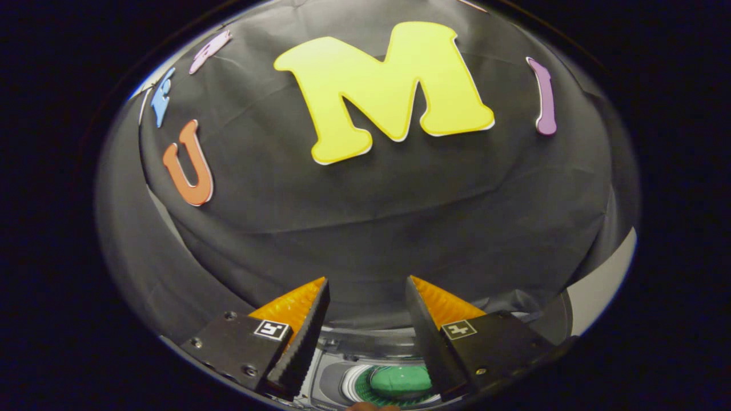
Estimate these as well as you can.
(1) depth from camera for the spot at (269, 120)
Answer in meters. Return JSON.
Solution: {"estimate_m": 0.282}
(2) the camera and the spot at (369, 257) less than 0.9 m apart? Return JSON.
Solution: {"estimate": true}
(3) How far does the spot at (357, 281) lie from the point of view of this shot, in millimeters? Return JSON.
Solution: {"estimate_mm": 599}
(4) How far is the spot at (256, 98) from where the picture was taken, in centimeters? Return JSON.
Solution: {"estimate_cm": 24.7}
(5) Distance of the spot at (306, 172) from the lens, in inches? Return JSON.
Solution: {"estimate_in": 13.9}
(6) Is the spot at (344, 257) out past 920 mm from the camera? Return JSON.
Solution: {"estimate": false}
